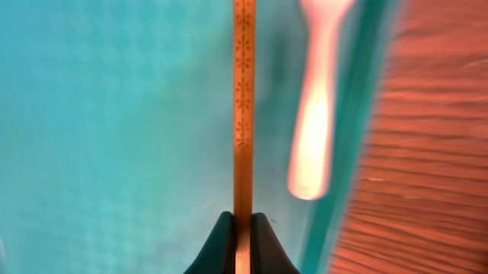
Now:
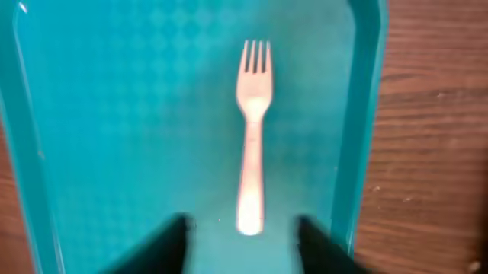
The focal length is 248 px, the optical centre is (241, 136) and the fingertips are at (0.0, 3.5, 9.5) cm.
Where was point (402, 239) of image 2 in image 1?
[396, 243]
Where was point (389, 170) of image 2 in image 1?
[393, 157]
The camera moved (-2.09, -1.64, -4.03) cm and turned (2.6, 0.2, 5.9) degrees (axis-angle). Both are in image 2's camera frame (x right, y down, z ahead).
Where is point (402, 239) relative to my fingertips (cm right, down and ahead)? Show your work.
In image 1: (396, 243)
Lens distortion: small
Corrected for the turn = (396, 243) rotated by (-2.6, -0.2, -5.9) degrees = (409, 239)
Parallax in x = 409 − 402 = 7 px, too small to triangulate
Depth by eye ≈ 20.7 cm
Right of the camera ≈ 13.6 cm
Down from the camera ≈ 8.8 cm
Offset = (right, down, depth) − fingertips = (13.6, 8.8, 20.7) − (0.0, 3.5, 9.5) = (13.6, 5.3, 11.2) cm
Is that point where the fingertips would close? no
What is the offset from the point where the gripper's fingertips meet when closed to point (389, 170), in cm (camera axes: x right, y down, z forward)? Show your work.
In image 1: (393, 157)
Lens distortion: small
Corrected for the turn = (393, 157) rotated by (-2.6, -0.2, -5.9) degrees = (394, 153)
Parallax in y = 153 − 170 = -17 px
Pixels from centre = 153 − 136 = 17 px
Depth = (focal length × move down − pixels from centre × move ahead) / parallax = (248 × (-1.64) − 17 × (-4.03)) / (-17) = (-406.72 − (-68.51)) / (-17) = -338.21 / (-17) = 19.9 cm
Right of the camera = (x − centre x) × depth / focal length = (389 − 241) × 19.9 / 248 = 11.9 cm
Down from the camera = (y − centre y) × depth / focal length = (170 − 136) × 19.9 / 248 = 2.7 cm
Offset = (right, down, depth) − fingertips = (11.9, 2.7, 19.9) − (0.0, 3.5, 9.5) = (11.9, -0.8, 10.4) cm
Is that point where the fingertips would close? no
